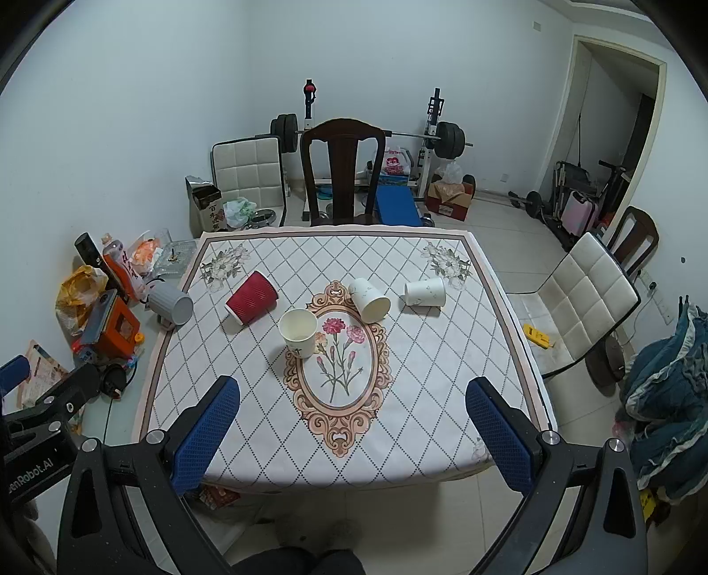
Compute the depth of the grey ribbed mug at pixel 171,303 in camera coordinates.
Maybe 0.5 meters.
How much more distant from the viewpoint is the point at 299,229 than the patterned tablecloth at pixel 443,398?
My estimate is 0.3 meters.
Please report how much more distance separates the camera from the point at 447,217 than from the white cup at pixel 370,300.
Just about 1.7 meters.
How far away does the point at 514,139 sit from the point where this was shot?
It's roughly 2.1 meters from the lens.
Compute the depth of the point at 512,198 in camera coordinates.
Roughly 2.6 meters from the viewpoint.
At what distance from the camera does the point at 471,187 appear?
It's about 2.2 meters away.
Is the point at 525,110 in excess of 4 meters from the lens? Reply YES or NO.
NO.
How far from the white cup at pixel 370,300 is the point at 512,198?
It comes to 3.0 meters.
